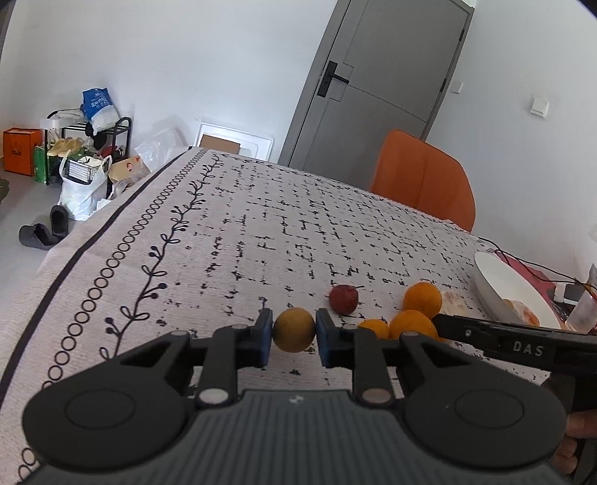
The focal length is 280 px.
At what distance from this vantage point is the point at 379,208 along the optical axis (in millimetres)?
485

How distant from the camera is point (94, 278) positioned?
15.9cm

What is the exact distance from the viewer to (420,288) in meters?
0.236

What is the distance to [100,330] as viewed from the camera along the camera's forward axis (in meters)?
0.132

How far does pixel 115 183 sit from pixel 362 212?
149.5cm

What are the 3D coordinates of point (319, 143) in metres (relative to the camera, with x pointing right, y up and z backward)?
(0.147, 0.660, -1.640)

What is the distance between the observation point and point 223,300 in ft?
0.629

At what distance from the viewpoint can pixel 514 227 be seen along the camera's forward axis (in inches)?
36.11

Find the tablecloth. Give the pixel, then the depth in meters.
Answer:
(261, 238), 0.271 meters

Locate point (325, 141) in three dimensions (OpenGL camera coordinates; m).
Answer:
(0.179, 0.672, -1.636)

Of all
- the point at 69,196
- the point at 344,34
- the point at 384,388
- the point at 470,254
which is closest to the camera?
the point at 384,388

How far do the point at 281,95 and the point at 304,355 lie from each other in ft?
5.340

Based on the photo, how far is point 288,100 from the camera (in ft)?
4.896

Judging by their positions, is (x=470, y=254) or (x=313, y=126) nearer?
(x=470, y=254)

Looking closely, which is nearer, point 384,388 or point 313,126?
point 384,388

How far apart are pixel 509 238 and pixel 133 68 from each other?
223.2 cm

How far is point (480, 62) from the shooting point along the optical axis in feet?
3.660

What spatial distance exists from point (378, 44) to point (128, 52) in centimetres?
154.5
